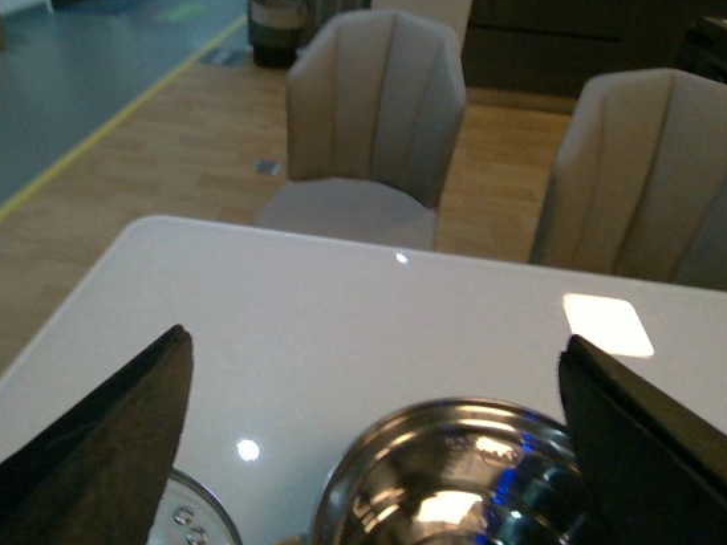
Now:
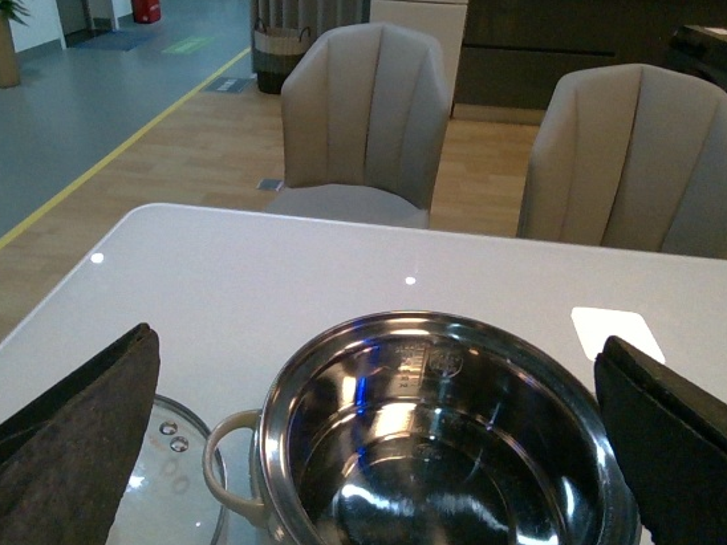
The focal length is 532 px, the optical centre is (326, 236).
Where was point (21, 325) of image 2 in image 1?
[14, 367]
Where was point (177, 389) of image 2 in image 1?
[189, 452]
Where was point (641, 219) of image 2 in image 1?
[660, 232]
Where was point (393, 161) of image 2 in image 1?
[401, 156]
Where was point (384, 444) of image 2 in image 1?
[427, 542]
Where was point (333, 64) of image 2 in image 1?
[342, 53]
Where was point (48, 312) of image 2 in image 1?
[43, 350]
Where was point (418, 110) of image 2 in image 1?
[431, 106]
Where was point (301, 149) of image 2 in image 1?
[305, 141]
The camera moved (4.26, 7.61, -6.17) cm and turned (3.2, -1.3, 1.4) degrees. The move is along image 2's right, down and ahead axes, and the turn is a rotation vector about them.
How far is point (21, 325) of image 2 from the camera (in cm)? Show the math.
Same point in image 1: (14, 367)
Lens distortion: small
Without the rotation = (14, 367) rotated by (-3.2, 1.3, -1.4) degrees = (29, 405)
Shift in y = 405 − 325 = 80 px
Pixels from centre = 405 − 236 = 169 px
Depth = (focal length × move down − pixels from centre × move ahead) ÷ shift = (532 × 7.61 − 169 × (-6.17)) ÷ 80 = (4048.52 − (-1042.73)) ÷ 80 = 5091.25 ÷ 80 = 63.6 cm
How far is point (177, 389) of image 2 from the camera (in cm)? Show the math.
Same point in image 1: (189, 452)
Lens distortion: small
Without the rotation = (189, 452) rotated by (-3.2, 1.3, -1.4) degrees = (204, 489)
Shift in y = 489 − 389 = 100 px
Pixels from centre = 489 − 236 = 253 px
Depth = (focal length × move down − pixels from centre × move ahead) ÷ shift = (532 × 7.61 − 253 × (-6.17)) ÷ 100 = (4048.52 − (-1561.01)) ÷ 100 = 5609.53 ÷ 100 = 56.1 cm
